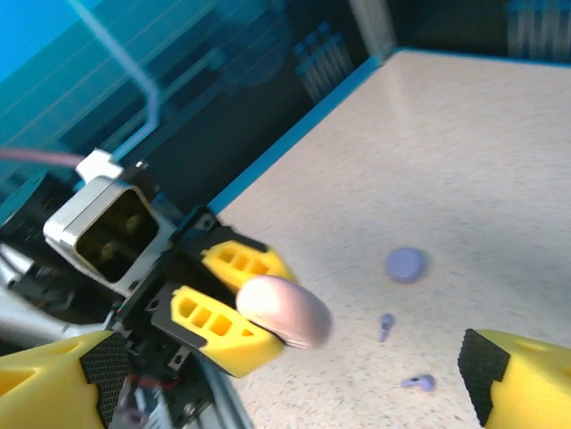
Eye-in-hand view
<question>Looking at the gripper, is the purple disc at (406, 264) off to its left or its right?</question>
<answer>right</answer>
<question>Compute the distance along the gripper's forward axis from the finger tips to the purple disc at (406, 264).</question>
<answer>roughly 12.3 inches</answer>
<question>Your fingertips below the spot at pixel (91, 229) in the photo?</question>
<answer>yes</answer>
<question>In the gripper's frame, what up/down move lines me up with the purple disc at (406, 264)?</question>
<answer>down 7.1 inches</answer>
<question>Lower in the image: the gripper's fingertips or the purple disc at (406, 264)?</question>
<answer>the gripper's fingertips</answer>
